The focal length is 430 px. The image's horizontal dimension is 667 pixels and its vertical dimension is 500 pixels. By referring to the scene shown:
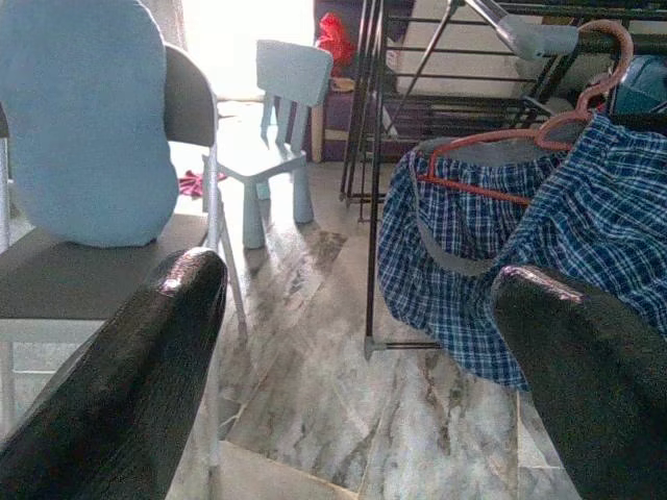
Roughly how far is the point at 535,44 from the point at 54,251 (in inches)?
33.41

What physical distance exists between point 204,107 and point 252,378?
2.114 feet

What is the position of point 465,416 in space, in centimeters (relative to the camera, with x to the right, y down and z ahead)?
(29.8, 40.1, 100.2)

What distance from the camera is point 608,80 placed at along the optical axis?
0.398 metres

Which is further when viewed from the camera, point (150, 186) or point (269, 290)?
point (269, 290)

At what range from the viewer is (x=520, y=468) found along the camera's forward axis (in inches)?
35.62

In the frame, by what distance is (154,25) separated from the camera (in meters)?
0.738

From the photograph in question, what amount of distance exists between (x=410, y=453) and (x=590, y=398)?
0.956 metres

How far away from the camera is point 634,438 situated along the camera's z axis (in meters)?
0.061

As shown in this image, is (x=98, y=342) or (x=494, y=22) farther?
(x=494, y=22)

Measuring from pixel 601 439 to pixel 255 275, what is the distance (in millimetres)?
1353

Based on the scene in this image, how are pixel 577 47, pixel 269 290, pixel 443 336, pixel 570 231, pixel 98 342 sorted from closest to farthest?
pixel 98 342 < pixel 577 47 < pixel 570 231 < pixel 443 336 < pixel 269 290

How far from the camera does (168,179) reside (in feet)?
2.620

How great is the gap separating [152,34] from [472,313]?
699mm

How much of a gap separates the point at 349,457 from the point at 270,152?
1014 mm

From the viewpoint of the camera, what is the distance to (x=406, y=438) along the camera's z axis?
0.948 m

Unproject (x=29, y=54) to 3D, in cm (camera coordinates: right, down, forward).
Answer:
(-52.0, -32.2, 71.2)

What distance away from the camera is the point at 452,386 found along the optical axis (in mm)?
1067

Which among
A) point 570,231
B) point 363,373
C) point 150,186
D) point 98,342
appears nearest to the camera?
point 98,342

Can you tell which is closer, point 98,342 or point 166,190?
point 98,342

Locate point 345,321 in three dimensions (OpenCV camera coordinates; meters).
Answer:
(0.018, 0.217, 1.236)

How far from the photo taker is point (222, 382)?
1.041 metres

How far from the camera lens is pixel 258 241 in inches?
58.37
